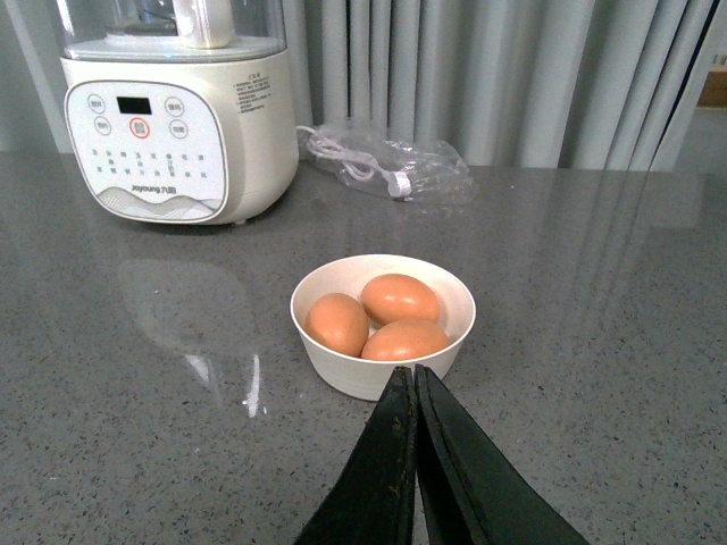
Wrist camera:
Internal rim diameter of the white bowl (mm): 111 mm
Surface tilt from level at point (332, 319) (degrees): 17 degrees
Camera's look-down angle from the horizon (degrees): 31 degrees
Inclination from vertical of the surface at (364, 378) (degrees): 17 degrees
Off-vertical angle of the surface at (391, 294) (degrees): 60 degrees
